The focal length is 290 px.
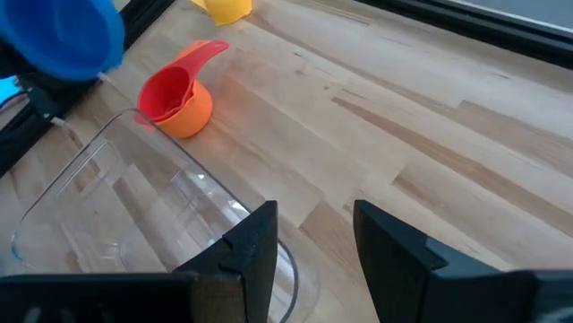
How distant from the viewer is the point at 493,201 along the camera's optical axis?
0.247 m

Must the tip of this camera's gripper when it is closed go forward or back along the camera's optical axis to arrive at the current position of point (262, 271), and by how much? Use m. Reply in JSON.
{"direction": "back", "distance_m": 0.035}

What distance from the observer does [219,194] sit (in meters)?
0.339

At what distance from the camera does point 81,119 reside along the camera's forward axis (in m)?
0.485

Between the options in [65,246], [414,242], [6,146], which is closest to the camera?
[414,242]

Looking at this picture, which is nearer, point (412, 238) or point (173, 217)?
point (412, 238)

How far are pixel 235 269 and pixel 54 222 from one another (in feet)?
1.588

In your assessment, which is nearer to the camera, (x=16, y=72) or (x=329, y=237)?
(x=329, y=237)

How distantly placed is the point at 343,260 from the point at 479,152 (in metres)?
0.160

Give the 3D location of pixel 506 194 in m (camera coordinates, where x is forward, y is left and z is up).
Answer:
(0.246, -0.182, -0.028)

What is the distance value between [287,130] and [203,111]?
115 mm

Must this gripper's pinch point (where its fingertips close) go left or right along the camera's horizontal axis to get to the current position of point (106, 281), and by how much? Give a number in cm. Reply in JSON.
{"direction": "left", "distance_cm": 3.3}

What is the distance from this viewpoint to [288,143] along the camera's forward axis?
336 mm

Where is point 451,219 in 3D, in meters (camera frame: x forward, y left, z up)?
(0.252, -0.139, -0.050)

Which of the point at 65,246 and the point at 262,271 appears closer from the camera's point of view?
the point at 262,271

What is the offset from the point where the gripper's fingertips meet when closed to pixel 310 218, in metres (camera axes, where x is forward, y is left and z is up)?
(0.184, -0.007, -0.038)

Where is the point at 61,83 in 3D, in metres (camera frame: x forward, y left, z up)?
(0.483, 0.388, 0.131)

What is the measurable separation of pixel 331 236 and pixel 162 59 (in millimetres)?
401

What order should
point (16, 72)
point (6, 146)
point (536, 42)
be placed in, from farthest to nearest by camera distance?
point (6, 146) > point (16, 72) > point (536, 42)

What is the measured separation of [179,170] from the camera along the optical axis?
37.3 centimetres

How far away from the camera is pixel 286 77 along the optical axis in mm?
376

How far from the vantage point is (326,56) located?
0.369 m

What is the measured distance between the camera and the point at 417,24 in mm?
343

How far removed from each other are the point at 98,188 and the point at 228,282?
1.458 feet

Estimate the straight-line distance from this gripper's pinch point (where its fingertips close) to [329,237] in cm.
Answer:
18.1

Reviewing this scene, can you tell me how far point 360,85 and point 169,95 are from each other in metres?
0.246

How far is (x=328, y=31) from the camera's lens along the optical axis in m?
0.384
